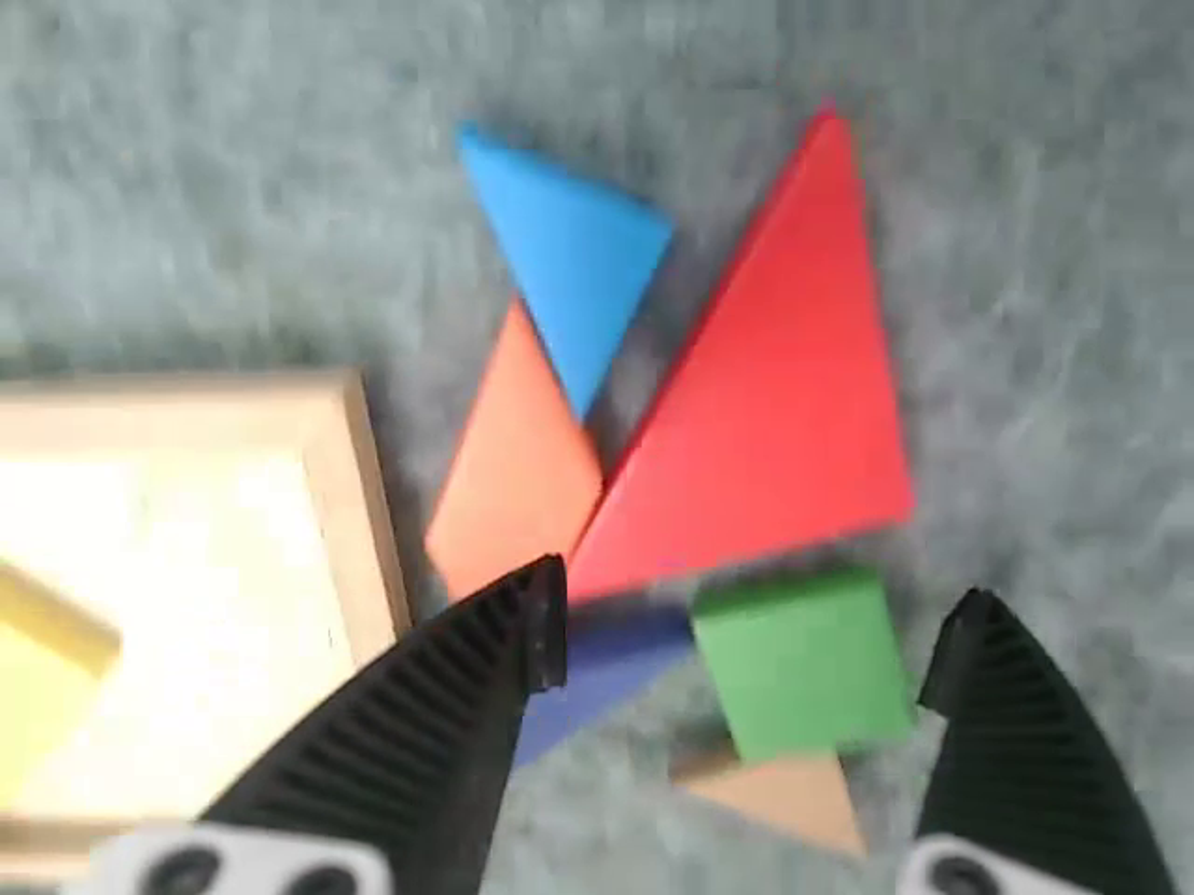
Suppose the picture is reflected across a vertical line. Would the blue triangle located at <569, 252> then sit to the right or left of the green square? Right.
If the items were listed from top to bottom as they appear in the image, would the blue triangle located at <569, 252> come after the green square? No.
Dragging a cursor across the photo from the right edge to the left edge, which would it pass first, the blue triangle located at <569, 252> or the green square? The green square.
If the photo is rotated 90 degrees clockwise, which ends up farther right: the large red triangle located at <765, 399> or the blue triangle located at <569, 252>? The blue triangle.
